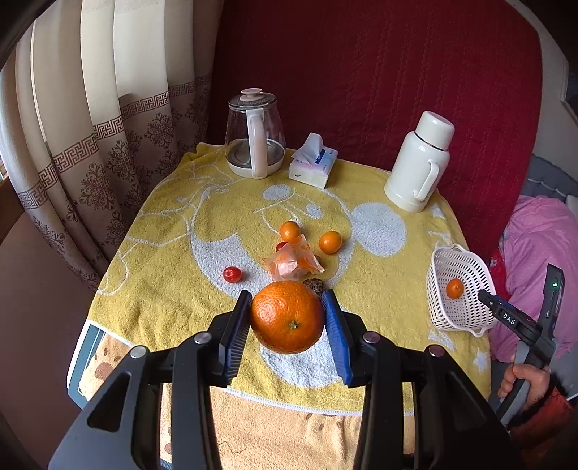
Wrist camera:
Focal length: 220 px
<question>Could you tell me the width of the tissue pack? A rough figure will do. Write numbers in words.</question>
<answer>nine centimetres</answer>
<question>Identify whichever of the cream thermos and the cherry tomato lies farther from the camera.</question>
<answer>the cream thermos</answer>
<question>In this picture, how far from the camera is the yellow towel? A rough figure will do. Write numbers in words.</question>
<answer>forty-two centimetres</answer>
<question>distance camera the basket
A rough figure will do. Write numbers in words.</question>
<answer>thirty-four centimetres</answer>
